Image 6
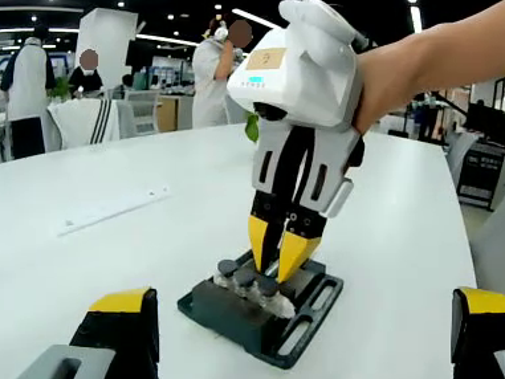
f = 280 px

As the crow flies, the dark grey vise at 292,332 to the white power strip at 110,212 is 0.392 metres.
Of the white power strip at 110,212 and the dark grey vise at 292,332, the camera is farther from the white power strip.
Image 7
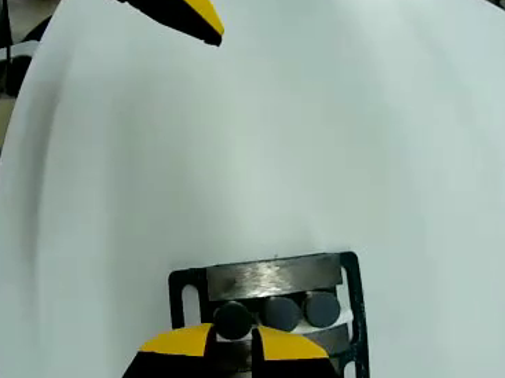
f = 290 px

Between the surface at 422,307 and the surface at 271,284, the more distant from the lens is the surface at 422,307.
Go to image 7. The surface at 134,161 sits 0.223 metres from the camera.
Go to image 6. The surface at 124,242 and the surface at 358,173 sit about 0.700 metres from each other.
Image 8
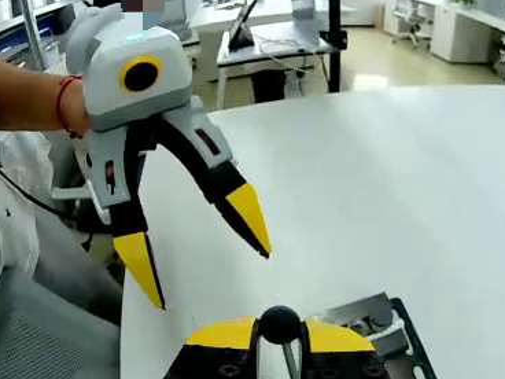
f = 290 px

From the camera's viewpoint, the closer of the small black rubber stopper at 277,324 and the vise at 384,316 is the small black rubber stopper.
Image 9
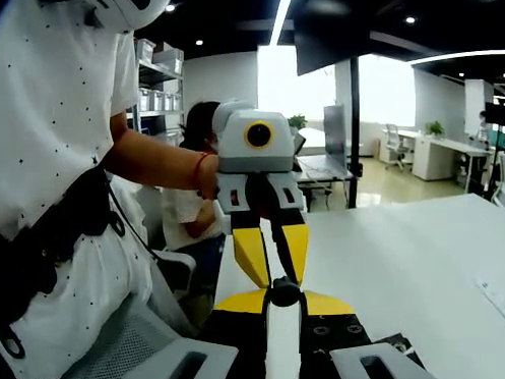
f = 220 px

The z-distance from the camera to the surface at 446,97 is 3.472 metres.
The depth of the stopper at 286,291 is 0.112 metres.
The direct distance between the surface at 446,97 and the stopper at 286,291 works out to 6.438 metres.
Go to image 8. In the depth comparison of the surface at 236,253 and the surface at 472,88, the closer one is the surface at 236,253.
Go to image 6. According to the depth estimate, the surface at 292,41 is 0.142 metres from the camera.
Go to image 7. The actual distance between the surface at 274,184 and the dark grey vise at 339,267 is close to 0.087 metres.
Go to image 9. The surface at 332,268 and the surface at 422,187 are 3.369 metres apart.
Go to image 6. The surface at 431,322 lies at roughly 0.245 metres from the camera.
